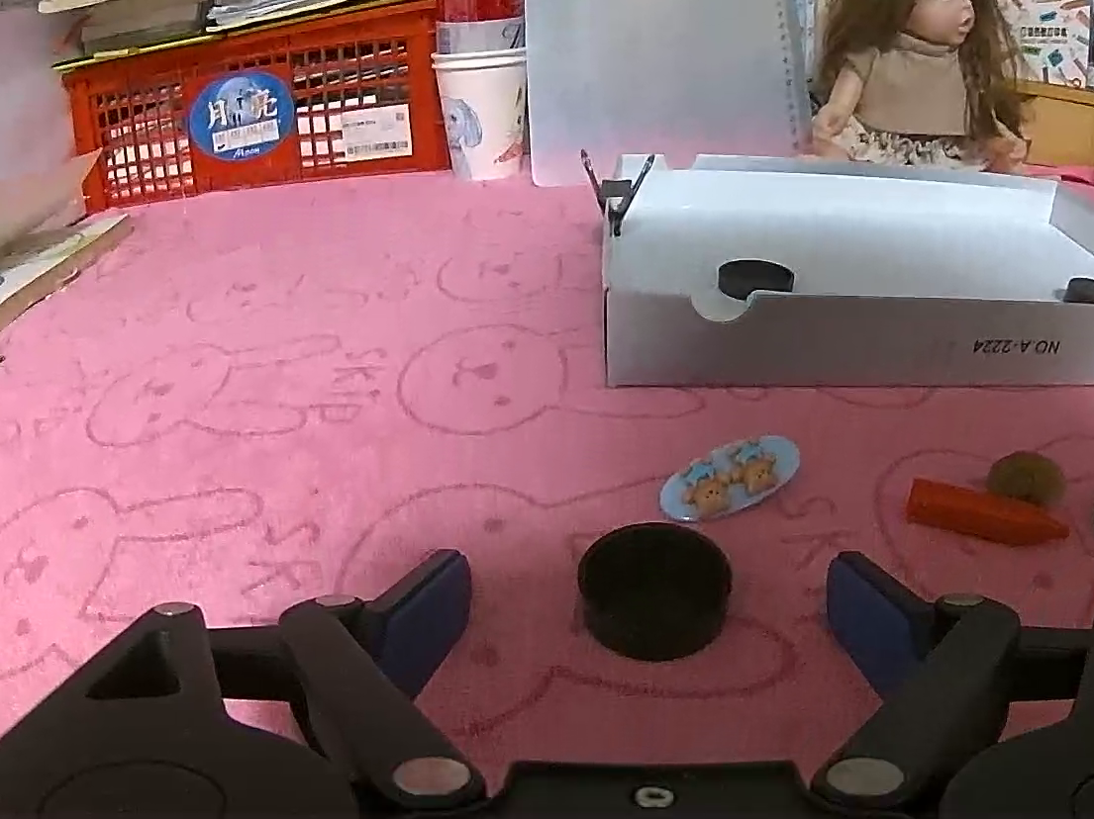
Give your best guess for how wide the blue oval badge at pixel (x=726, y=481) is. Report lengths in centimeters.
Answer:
1.8 centimeters.
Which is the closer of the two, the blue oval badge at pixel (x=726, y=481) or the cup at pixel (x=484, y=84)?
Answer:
The blue oval badge.
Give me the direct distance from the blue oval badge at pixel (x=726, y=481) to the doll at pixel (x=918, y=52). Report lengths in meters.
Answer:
0.491 meters.
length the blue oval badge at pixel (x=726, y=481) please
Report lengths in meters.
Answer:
0.041 meters.
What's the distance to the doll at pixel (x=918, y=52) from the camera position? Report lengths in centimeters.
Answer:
53.3 centimeters.
